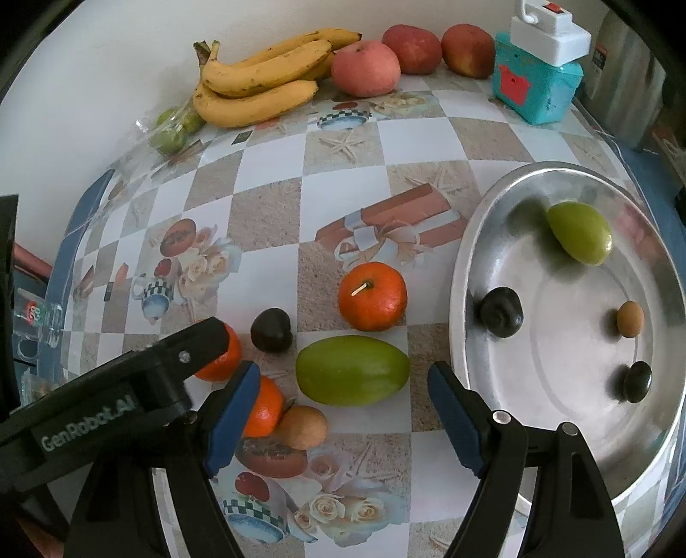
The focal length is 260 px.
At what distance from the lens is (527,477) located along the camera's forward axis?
91 mm

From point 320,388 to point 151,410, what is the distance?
7.9 centimetres

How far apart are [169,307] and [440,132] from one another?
28.3cm

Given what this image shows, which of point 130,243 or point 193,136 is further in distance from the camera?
point 193,136

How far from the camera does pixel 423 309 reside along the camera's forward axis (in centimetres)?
15.0

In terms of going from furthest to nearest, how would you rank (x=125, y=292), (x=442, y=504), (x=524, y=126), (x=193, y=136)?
(x=193, y=136)
(x=125, y=292)
(x=524, y=126)
(x=442, y=504)

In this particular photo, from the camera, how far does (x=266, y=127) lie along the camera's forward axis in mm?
239

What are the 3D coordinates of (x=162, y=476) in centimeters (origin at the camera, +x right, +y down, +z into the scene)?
(-15.8, 15.9, 14.8)

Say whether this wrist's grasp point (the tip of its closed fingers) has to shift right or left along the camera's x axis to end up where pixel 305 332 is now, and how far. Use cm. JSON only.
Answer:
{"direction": "left", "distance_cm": 2.4}

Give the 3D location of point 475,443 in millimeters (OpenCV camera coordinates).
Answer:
(41, 45, 63)

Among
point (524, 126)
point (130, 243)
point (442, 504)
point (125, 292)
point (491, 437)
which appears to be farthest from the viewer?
point (130, 243)

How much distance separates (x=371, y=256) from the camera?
0.167 m

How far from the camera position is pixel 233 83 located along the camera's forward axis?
8.05 inches

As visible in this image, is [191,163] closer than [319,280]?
No

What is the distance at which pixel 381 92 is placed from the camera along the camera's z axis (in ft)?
0.694

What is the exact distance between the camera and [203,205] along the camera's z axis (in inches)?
8.67

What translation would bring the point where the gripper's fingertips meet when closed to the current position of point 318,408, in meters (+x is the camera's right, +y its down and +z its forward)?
(-0.015, 0.031, 0.016)

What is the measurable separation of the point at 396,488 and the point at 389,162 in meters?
0.226

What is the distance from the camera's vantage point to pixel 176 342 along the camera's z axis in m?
0.088

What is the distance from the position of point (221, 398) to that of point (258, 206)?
16.5 cm

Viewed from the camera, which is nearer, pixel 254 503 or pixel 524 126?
pixel 254 503

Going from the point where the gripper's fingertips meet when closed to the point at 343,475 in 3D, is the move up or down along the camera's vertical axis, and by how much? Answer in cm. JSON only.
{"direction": "down", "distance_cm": 7.0}

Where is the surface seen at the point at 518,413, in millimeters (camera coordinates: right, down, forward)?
(103, 69, 116)

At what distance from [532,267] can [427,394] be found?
0.108 metres

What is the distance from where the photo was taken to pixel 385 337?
15.0cm

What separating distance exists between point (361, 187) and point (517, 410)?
7.23 inches

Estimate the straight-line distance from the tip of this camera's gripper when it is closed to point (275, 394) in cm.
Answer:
4.1
